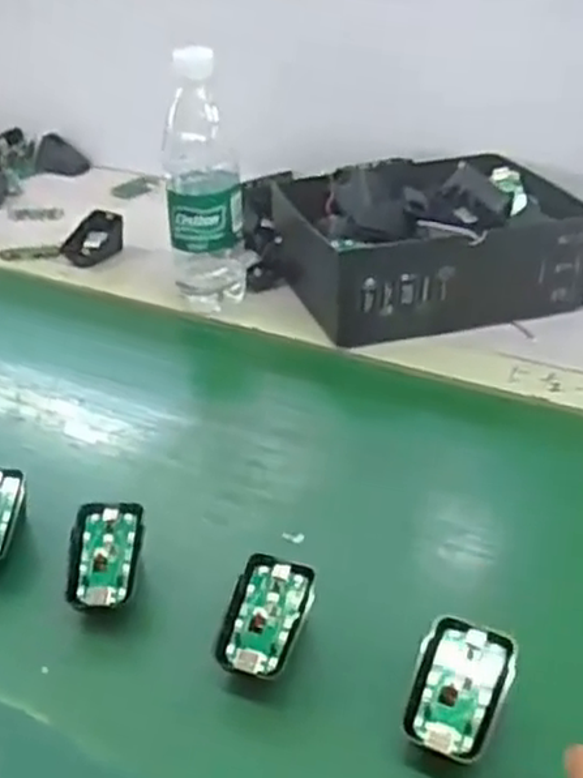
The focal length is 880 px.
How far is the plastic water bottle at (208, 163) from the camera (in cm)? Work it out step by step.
Edges: (190, 46), (215, 312)
Actual span: about 23.7 cm
Span in pixels = sqrt((215 - 190)^2 + (312 - 46)^2) = 267 px
Depth = focal length * actual span / span in pixels = 880 * 23.7 / 267 = 78.1 cm
